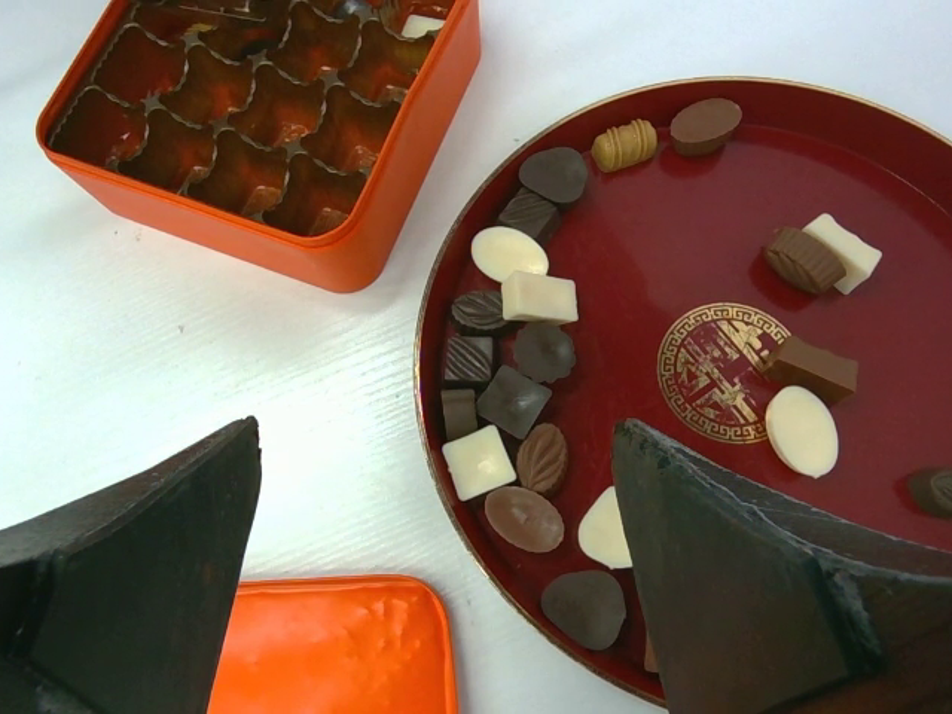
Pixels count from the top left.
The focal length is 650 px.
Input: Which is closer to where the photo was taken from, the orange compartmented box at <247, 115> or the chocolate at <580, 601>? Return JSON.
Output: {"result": "chocolate"}
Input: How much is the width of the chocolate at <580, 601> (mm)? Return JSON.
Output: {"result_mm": 32}
